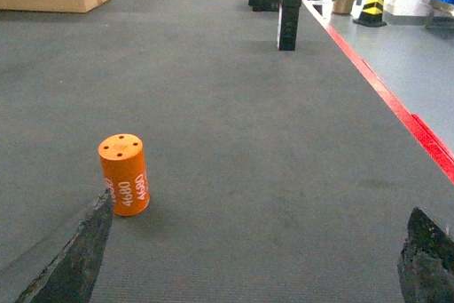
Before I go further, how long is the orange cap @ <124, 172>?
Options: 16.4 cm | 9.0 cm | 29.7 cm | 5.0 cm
9.0 cm
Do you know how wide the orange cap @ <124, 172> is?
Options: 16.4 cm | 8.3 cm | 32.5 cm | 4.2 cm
4.2 cm
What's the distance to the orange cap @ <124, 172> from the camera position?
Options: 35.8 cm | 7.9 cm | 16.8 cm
35.8 cm
